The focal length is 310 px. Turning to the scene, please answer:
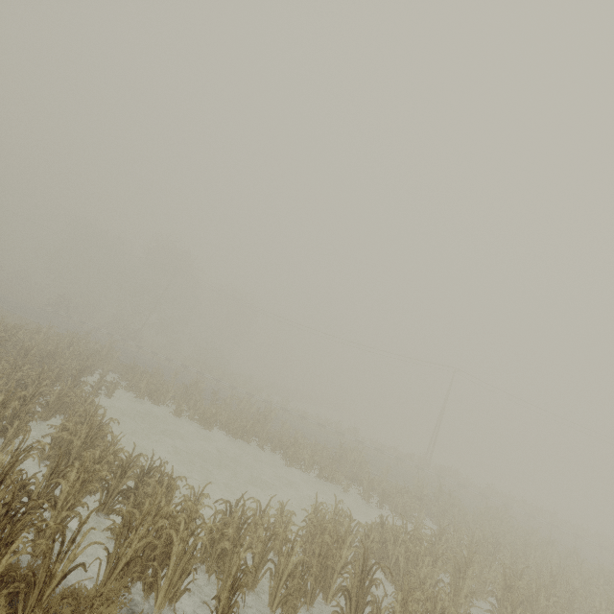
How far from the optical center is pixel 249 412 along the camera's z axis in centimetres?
2191

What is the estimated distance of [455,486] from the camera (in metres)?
30.6

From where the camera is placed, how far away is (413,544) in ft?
33.8

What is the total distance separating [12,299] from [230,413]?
111 feet

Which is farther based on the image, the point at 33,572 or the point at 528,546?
the point at 528,546

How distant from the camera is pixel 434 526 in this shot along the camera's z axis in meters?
17.5

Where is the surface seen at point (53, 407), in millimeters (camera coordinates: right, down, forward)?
(-9396, 3712, 11367)

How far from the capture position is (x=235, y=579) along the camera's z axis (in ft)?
17.8

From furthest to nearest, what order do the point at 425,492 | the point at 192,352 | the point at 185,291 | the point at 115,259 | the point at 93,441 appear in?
the point at 115,259 > the point at 185,291 > the point at 192,352 > the point at 425,492 > the point at 93,441

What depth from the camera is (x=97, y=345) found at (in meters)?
23.4

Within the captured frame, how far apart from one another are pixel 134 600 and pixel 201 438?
491 inches

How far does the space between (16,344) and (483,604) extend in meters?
24.0

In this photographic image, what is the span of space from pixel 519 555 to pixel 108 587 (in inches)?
647

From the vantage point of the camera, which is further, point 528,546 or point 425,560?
point 528,546

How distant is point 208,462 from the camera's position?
14.9 metres

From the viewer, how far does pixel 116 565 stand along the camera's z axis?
5.41 meters

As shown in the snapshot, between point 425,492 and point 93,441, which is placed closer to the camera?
point 93,441

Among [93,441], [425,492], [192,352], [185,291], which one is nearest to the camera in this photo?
[93,441]
